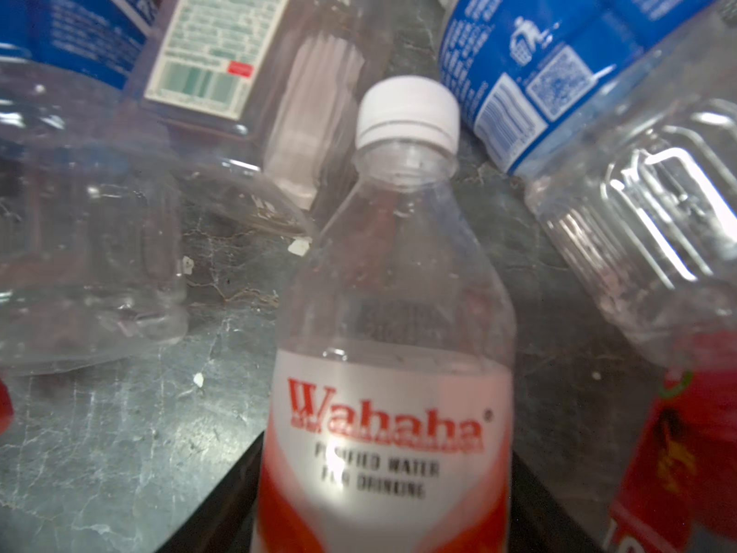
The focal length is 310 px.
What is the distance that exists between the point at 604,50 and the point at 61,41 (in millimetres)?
135

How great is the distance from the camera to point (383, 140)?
0.084 m

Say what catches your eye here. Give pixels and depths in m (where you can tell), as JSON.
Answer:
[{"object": "water bottle", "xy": [390, 307]}, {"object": "white cap", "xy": [407, 109], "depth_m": 0.083}]

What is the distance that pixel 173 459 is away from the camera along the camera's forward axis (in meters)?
0.122

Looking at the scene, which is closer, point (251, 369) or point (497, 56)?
point (497, 56)

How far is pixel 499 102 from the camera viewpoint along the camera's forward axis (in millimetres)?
90

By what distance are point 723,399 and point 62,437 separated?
0.220m

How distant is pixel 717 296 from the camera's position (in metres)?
0.072

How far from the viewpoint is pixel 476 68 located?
9.1 centimetres

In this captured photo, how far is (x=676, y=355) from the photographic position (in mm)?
85

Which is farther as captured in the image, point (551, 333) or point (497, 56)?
point (551, 333)

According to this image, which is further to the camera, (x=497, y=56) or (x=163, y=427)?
(x=163, y=427)

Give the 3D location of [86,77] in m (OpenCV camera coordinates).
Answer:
(-0.075, -0.050, 0.082)

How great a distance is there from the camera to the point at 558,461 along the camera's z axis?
116mm

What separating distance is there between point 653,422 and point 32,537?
22.4cm

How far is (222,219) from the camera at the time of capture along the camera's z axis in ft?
0.435

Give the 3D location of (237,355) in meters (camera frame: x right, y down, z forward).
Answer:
(-0.052, 0.030, 0.126)
